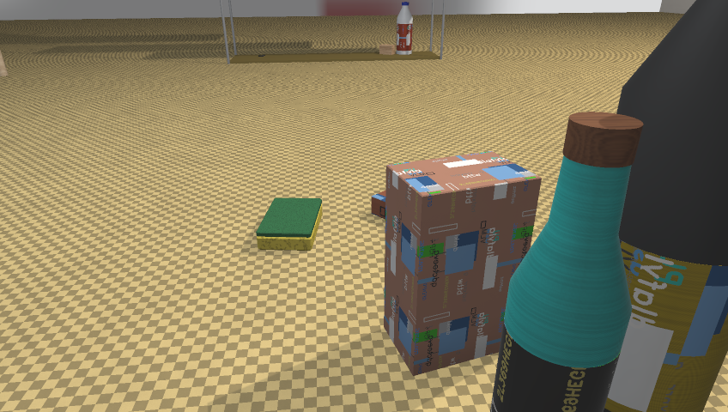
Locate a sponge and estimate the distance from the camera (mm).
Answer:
(290, 224), 572 mm

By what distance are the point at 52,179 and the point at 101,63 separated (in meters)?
1.346

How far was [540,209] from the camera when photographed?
0.662 m

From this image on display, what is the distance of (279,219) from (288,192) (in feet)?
0.459

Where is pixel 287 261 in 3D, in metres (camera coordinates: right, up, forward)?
(-0.088, -0.063, 0.542)

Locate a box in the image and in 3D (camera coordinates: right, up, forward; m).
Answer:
(453, 254), at (0.065, -0.035, 0.344)

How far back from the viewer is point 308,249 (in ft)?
1.837

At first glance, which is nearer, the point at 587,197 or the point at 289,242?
the point at 587,197

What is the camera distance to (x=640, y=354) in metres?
0.277

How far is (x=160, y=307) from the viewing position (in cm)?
46.6

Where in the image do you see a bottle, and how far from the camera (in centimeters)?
(572, 280), 22.4 centimeters

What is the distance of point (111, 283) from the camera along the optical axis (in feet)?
1.652

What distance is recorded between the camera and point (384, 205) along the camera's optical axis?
0.628 m

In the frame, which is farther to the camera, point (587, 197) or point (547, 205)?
point (547, 205)

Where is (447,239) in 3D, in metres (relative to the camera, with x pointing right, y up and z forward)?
(0.059, -0.024, 0.337)

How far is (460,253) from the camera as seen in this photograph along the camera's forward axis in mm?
346

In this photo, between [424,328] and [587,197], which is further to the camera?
[424,328]

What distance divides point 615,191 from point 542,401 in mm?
116

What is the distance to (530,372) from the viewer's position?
24.7 cm

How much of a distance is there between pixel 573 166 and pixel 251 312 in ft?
1.113
